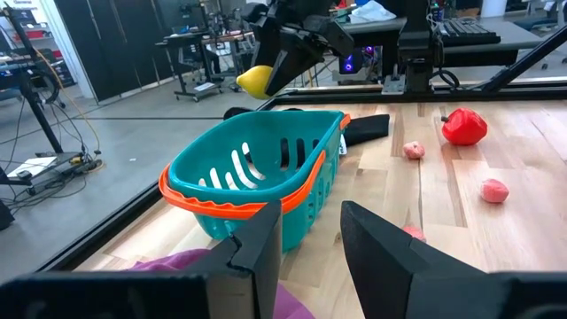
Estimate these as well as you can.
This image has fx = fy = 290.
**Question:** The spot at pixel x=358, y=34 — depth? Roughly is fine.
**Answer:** roughly 42 inches

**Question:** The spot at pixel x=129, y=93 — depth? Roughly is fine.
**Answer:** roughly 203 inches

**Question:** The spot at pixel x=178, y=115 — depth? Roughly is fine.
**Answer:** roughly 155 inches

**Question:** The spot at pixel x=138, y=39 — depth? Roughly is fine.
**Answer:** roughly 197 inches

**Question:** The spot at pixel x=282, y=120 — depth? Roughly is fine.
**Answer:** roughly 17 inches

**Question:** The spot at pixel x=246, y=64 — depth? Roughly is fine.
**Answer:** roughly 179 inches

